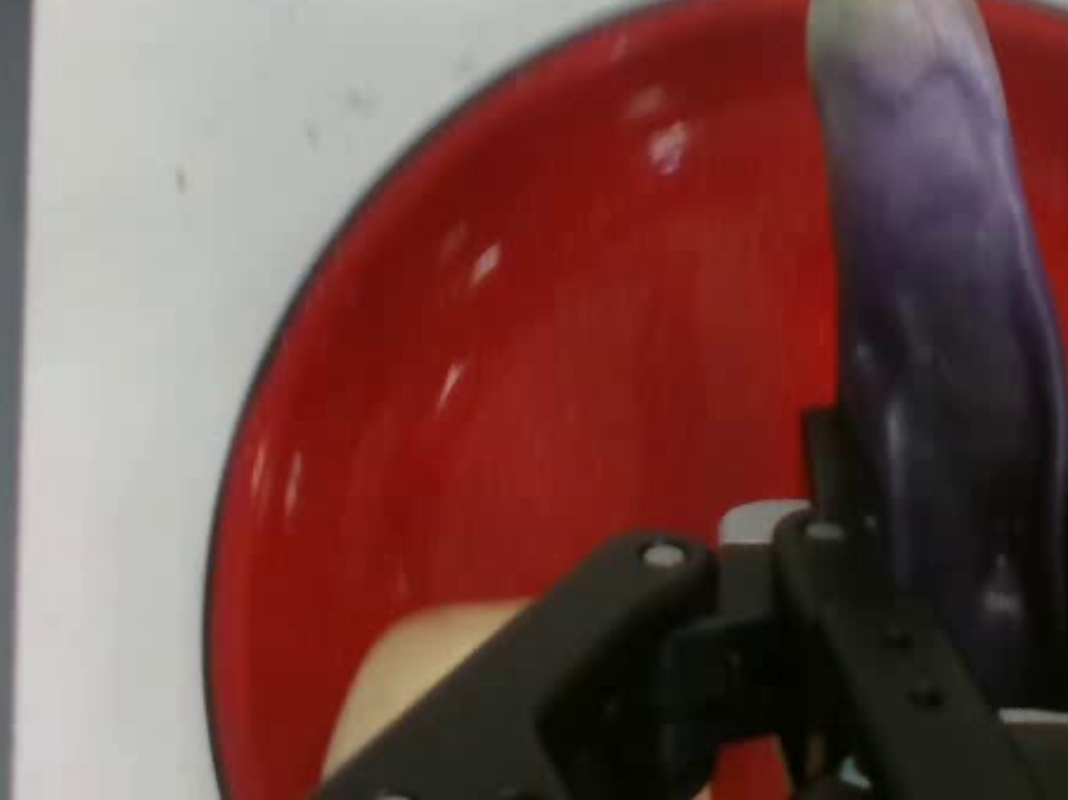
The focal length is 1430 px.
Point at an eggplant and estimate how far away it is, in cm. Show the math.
Pixel: (938, 292)
Edge pixels: (840, 282), (1040, 264)
Size in the image = sqrt((1040 - 840)**2 + (282 - 264)**2) = 201 px
True size ~ 2.2 cm
Distance from the camera = focal length * true size / size in the image = 1430 * 2.2 / 201 = 15.7 cm
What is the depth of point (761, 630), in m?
0.135
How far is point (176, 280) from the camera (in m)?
0.334
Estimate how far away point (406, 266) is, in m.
0.297
